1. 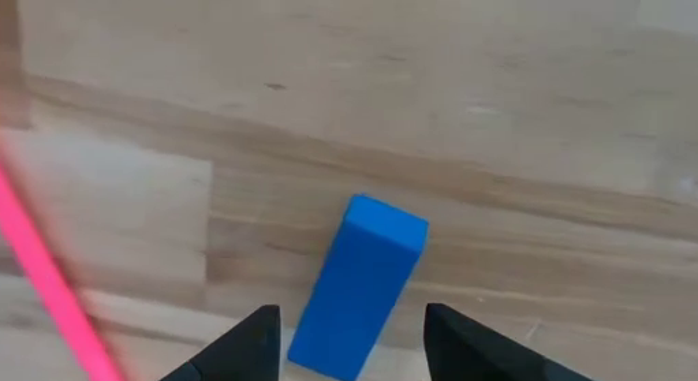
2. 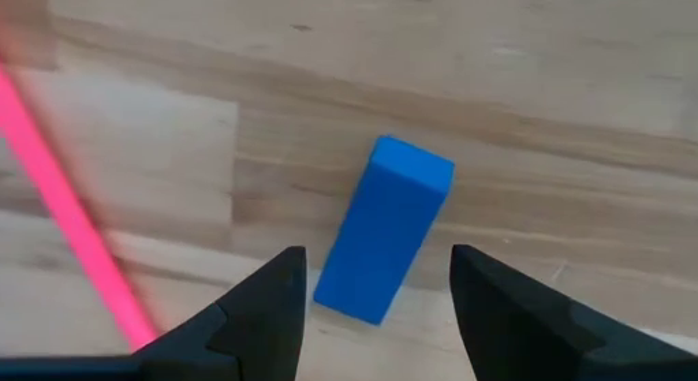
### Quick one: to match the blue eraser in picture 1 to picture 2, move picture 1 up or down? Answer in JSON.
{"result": "up"}

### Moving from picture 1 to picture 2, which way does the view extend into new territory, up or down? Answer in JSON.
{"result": "down"}

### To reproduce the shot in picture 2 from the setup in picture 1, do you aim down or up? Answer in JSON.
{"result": "down"}

